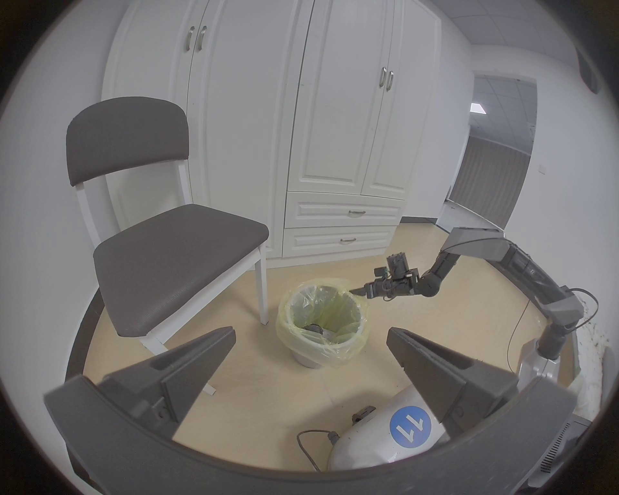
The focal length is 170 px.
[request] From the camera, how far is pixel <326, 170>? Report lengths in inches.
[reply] Roughly 28.0 in.
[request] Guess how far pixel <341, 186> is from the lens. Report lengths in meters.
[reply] Roughly 0.777 m.
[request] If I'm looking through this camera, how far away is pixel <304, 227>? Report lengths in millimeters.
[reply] Looks like 843 mm.
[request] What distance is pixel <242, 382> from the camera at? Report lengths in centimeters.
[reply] It's roughly 43.5 cm from the lens.
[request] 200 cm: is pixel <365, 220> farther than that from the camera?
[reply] no
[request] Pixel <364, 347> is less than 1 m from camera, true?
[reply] yes
